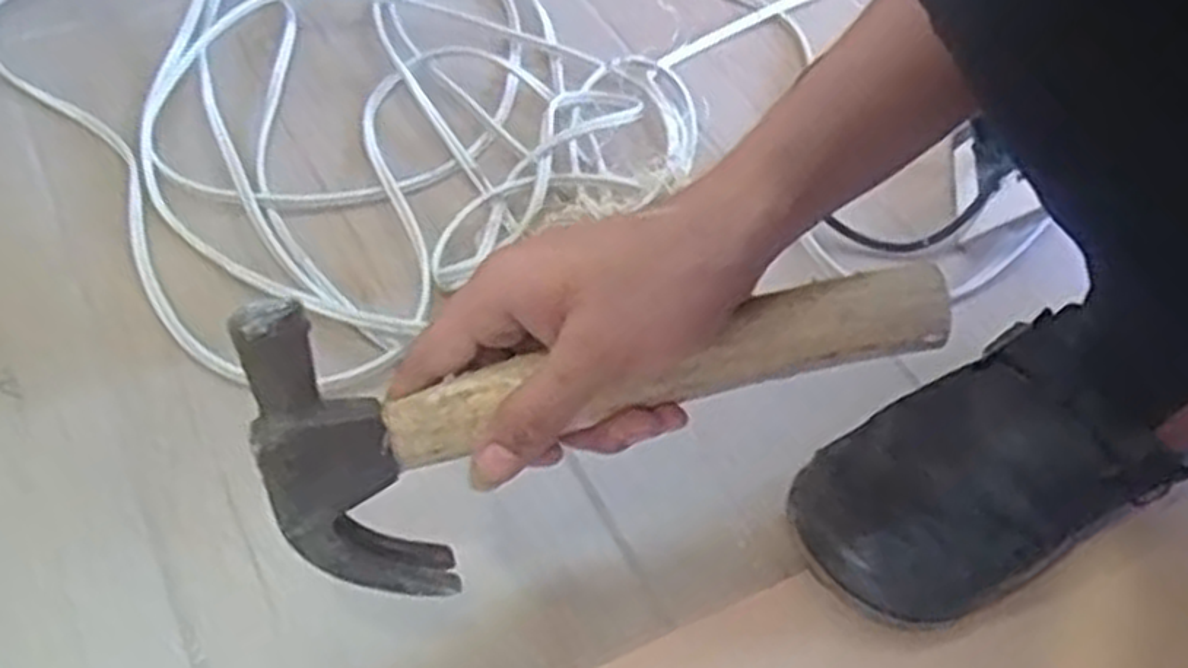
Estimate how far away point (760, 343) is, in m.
0.411
